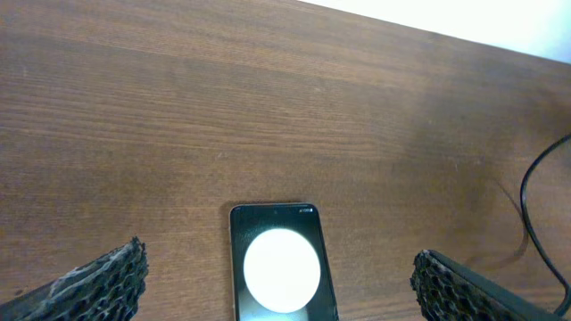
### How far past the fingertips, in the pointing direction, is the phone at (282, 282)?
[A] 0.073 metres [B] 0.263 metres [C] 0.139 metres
A

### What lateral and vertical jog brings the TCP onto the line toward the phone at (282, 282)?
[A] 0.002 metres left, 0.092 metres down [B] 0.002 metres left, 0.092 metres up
A

